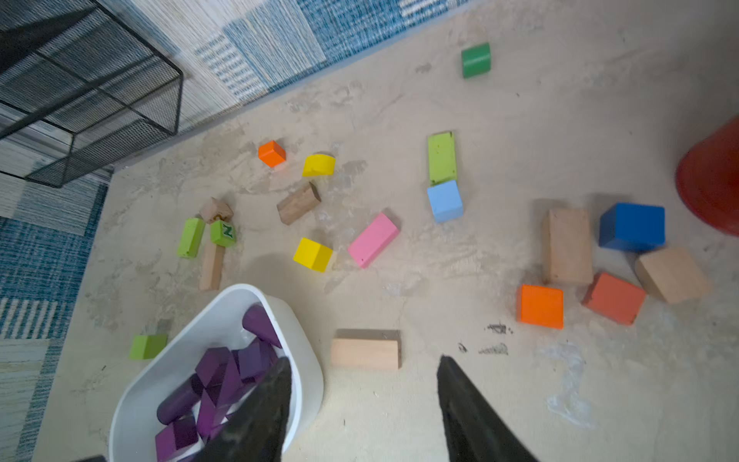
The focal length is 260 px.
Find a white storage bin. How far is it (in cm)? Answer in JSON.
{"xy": [214, 329], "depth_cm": 32.9}
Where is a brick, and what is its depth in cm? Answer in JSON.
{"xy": [614, 297], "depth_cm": 21.2}
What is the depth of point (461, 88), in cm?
34.0
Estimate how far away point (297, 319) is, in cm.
31.8
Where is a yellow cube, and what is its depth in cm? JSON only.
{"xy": [314, 254], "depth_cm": 31.3}
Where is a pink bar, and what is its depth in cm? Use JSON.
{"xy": [381, 231], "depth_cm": 30.5}
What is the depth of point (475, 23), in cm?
36.4
